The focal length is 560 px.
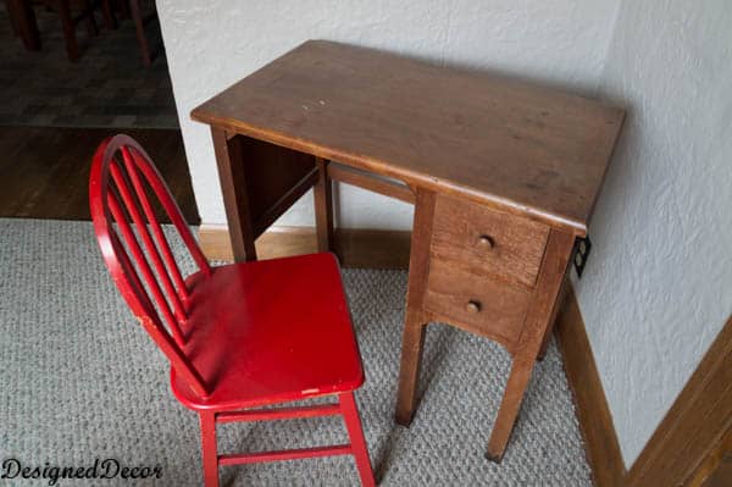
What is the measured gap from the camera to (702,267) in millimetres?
858

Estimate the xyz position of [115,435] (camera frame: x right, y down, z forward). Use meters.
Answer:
(-0.56, 0.43, 1.24)

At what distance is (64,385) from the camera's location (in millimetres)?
1345

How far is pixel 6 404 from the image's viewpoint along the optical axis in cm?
130

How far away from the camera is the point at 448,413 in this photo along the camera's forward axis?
130 centimetres

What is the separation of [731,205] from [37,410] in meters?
1.44

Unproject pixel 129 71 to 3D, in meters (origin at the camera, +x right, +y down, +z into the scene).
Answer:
(-1.21, -0.88, 2.85)

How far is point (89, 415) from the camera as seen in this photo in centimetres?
128

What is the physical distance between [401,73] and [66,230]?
1.28m

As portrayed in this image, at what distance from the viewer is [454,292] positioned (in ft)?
3.23

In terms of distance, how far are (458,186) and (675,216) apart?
1.34ft

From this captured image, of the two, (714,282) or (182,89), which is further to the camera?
(182,89)

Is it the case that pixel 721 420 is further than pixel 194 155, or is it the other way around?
pixel 194 155

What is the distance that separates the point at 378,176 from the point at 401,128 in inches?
17.3

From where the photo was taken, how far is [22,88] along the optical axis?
2672mm

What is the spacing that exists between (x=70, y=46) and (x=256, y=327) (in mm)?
2621

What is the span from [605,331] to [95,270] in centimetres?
141

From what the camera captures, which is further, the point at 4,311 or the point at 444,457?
the point at 4,311

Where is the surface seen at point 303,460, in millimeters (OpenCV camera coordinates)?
(-135, 468, 1201)

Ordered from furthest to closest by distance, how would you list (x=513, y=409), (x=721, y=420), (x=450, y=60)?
(x=450, y=60) > (x=513, y=409) > (x=721, y=420)

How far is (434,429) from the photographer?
126 centimetres

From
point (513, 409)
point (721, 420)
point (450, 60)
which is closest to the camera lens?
point (721, 420)

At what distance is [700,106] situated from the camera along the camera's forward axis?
0.89 m
